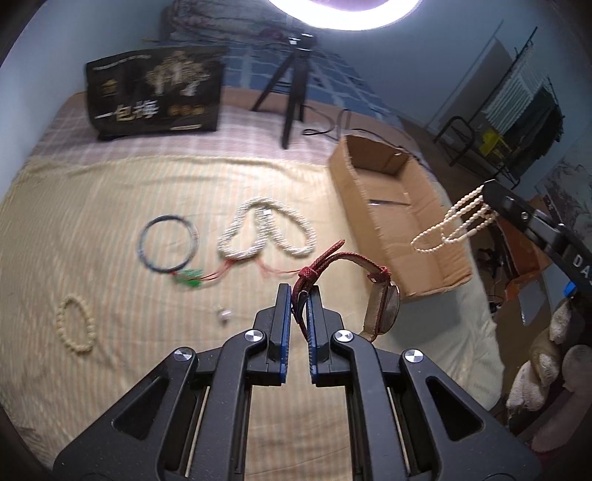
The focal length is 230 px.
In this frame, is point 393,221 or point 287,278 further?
point 393,221

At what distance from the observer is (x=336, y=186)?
0.342 metres

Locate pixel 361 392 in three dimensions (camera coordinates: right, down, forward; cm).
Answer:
(1.9, 4.5, 5.2)

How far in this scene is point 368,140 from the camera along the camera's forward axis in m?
0.350

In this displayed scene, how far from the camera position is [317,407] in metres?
0.182

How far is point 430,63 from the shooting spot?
3.954 ft

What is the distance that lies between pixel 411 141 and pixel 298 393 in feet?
2.315

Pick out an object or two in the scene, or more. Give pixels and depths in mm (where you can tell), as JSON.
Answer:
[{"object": "green tassel", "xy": [188, 278], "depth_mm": 213}, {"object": "striped bed cloth", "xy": [111, 370]}, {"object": "loose pearl earring", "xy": [224, 314], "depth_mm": 205}, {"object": "cream bead bracelet", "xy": [74, 329]}, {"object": "metal rack", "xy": [517, 111]}, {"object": "long white bead necklace", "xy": [266, 232]}]

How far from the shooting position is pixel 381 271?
0.117 m

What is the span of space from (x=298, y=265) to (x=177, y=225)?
0.484 ft

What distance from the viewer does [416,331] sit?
259 millimetres

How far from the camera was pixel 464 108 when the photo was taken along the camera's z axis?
1.524 meters

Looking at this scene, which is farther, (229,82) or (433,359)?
(229,82)

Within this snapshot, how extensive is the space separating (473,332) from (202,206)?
482 mm

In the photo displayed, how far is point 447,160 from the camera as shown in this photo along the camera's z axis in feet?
5.120

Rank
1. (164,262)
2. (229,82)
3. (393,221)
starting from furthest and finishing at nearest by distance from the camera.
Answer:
(229,82)
(393,221)
(164,262)

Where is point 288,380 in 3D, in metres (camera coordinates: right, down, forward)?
(-0.007, 0.144, 0.191)

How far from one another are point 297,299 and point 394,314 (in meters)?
0.055
